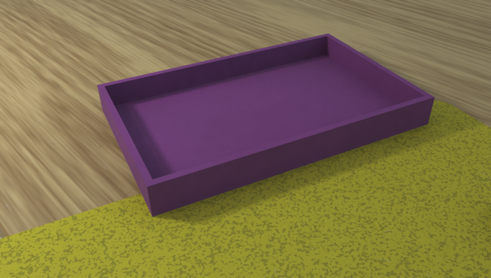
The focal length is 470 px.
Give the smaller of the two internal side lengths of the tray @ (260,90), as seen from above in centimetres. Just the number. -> 13.1
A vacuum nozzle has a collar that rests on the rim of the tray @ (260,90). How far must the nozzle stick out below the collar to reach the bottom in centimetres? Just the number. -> 2.0
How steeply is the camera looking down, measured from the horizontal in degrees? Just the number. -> 35
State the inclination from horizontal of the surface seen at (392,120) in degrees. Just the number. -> 90
